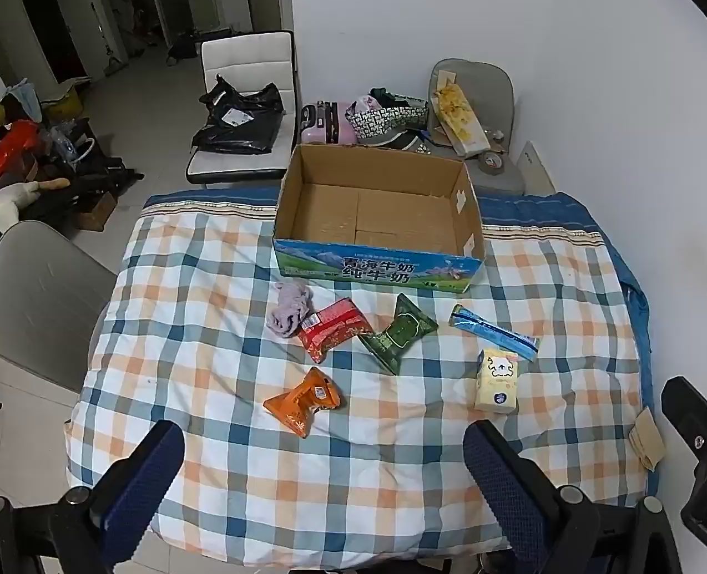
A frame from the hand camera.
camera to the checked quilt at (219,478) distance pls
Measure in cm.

about 35.9 centimeters

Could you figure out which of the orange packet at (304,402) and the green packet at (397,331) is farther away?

the green packet

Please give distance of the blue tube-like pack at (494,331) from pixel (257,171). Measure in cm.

about 91.2 centimeters

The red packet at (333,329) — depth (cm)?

about 47.2 centimeters

